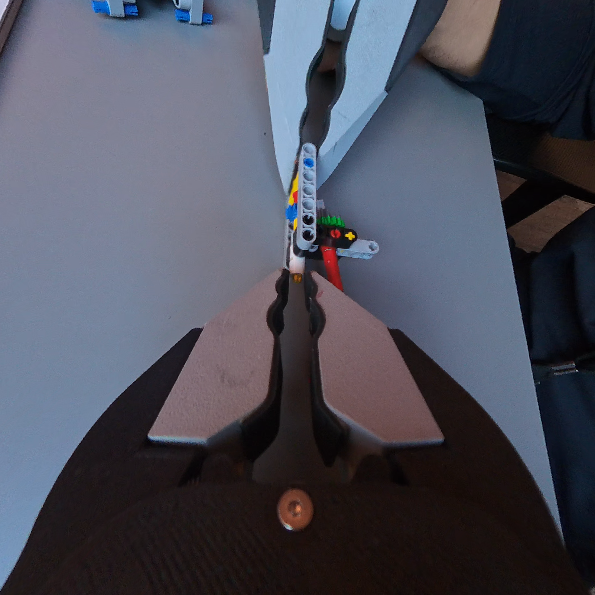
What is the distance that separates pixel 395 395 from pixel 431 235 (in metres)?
0.175

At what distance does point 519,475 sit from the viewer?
5.8 centimetres

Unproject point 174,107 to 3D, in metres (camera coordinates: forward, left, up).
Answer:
(0.180, 0.074, 0.114)

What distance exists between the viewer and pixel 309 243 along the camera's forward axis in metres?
0.136

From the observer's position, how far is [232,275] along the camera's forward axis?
6.26 inches

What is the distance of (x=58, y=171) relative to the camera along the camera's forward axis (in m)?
0.146

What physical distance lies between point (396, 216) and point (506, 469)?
18.1 centimetres

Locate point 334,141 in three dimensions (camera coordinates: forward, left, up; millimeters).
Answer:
(154, -18, 80)

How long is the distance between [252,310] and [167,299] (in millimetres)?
62

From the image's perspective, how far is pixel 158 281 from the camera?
14.6cm

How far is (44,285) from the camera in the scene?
0.424 ft

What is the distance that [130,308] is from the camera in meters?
0.138

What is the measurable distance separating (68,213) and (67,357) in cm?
6.8

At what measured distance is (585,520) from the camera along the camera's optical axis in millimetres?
233

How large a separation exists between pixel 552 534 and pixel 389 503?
0.091ft

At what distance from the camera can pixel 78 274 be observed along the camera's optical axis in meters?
0.135

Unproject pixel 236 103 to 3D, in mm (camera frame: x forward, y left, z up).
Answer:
(196, 40, 127)
